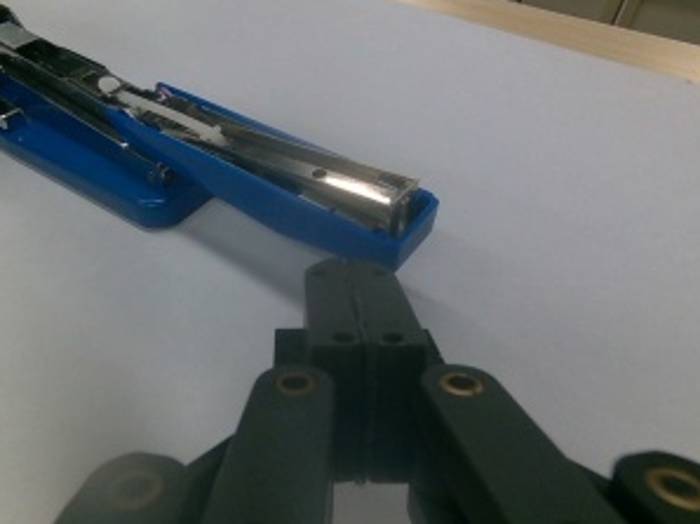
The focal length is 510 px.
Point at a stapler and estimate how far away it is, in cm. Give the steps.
Pixel: (149, 149)
Edges: (154, 227), (207, 101)
Size in the image = √((207 - 154)² + (227 - 101)²) = 137 px
Actual size ≈ 4.6 cm
Depth = focal length × actual size / size in the image = 510 × 4.6 / 137 = 17.1 cm
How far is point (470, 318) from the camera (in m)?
0.152
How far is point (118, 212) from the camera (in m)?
0.185
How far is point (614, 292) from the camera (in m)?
0.158
